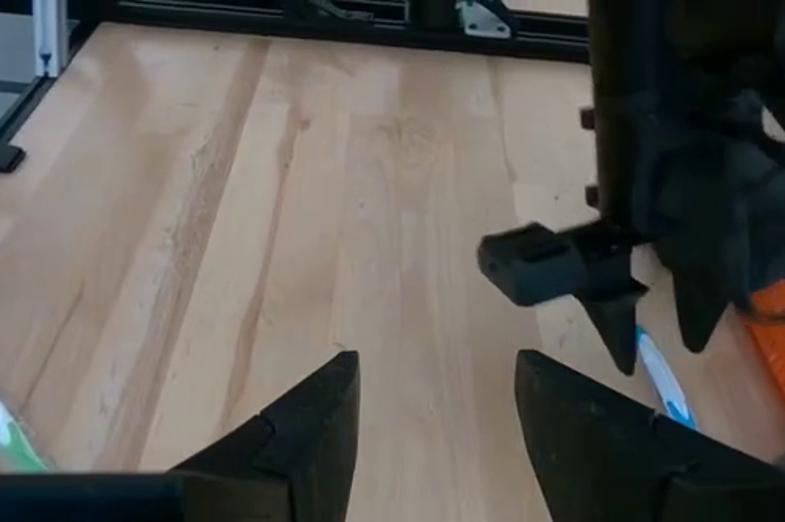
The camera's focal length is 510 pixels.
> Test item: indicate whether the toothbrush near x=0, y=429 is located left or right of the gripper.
I'd say left.
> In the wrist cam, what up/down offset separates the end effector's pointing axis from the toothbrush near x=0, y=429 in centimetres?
11.4 cm down relative to the gripper axis.
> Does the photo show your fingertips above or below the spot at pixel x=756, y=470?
The fingertips appear above the spot at pixel x=756, y=470 in the photo.
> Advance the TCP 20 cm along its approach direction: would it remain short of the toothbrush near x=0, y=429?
no
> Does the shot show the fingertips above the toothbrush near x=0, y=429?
Yes.
